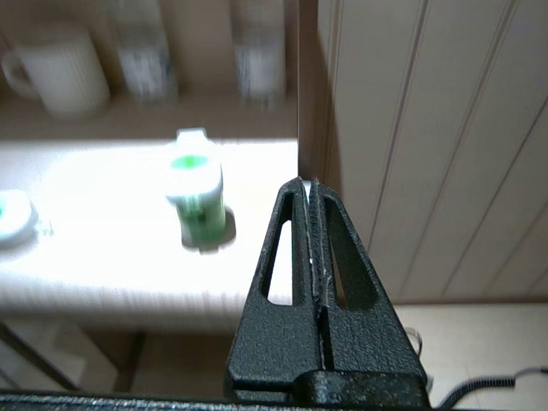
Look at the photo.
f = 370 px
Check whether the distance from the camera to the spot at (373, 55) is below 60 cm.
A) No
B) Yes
B
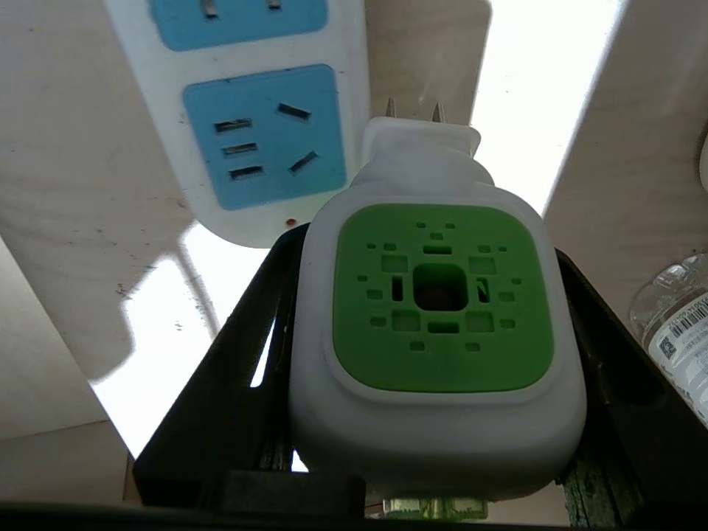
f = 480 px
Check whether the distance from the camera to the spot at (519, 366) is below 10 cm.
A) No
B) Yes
B
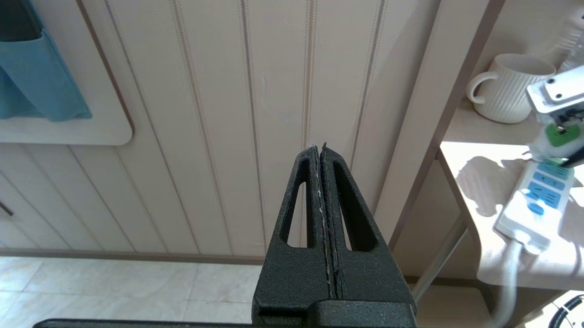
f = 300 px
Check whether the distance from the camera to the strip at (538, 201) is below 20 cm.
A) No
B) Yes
A
